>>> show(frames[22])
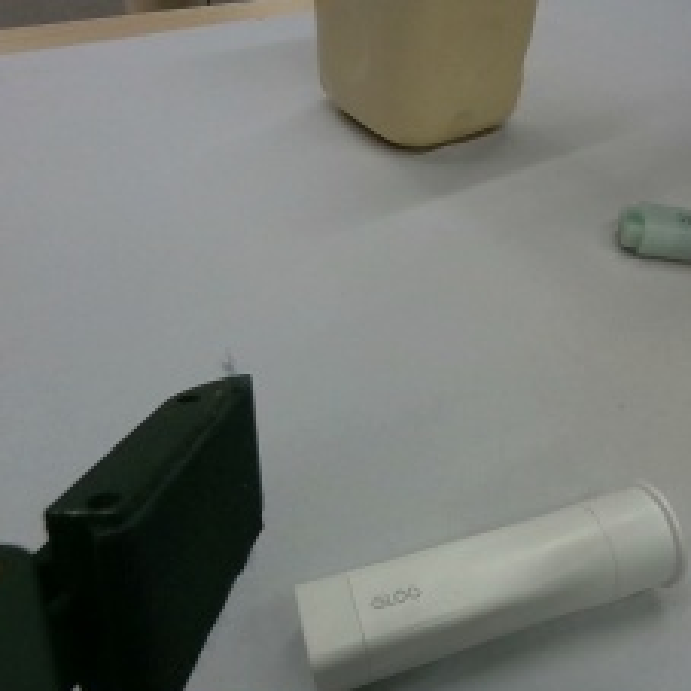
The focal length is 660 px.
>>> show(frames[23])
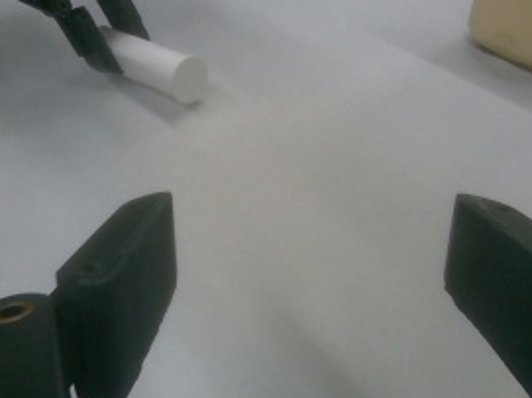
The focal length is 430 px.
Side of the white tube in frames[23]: left.
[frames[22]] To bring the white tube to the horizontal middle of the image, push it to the left.
